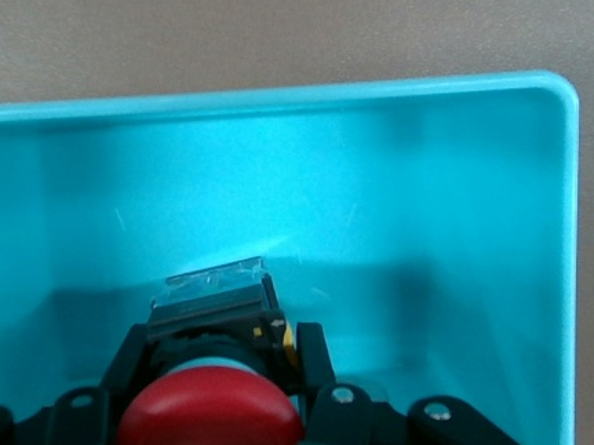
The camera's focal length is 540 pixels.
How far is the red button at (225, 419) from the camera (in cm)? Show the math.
True span ≈ 3.5 cm
Edges: (121, 419), (299, 419)
Span in pixels = 299 − 121 = 178 px
Depth = focal length × true span ÷ span in pixels = 540 × 3.5 ÷ 178 = 10.6 cm
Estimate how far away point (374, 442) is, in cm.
10.6
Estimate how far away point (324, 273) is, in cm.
18.0
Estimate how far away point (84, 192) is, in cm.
17.4
